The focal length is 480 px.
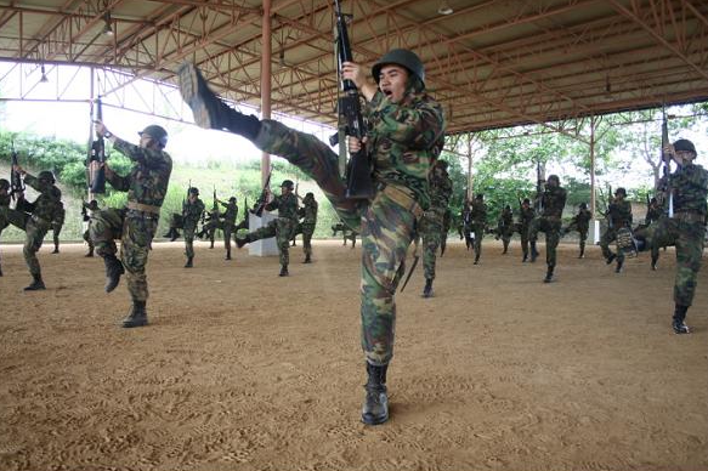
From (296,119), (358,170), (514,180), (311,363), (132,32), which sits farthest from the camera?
(514,180)

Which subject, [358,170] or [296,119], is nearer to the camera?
[358,170]

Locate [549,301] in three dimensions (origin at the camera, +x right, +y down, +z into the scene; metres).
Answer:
(2.57, 0.87, 6.35)

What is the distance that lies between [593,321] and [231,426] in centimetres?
417

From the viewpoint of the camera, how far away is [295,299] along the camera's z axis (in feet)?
21.4

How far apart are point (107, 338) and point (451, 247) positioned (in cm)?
1781

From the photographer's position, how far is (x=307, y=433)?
2.29 m

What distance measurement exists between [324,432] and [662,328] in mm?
4015

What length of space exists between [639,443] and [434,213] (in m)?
5.69

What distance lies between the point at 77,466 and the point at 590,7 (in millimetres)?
14740

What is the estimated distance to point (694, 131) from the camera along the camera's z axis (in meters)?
27.5

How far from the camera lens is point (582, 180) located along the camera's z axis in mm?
31900

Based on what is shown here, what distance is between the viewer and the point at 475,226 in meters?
14.0

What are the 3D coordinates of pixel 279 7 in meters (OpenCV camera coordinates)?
(-1.74, -5.36, 11.38)

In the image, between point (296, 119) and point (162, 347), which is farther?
point (296, 119)

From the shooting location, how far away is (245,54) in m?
18.0

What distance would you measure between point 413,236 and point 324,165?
629 mm

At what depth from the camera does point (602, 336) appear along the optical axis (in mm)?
4411

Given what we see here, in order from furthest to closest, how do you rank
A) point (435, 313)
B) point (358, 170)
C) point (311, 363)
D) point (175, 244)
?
point (175, 244), point (435, 313), point (311, 363), point (358, 170)

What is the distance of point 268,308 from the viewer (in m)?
5.77

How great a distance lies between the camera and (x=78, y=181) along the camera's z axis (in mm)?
24651

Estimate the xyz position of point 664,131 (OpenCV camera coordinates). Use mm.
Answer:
(3297, -1101, 5131)

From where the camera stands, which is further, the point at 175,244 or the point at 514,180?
the point at 514,180
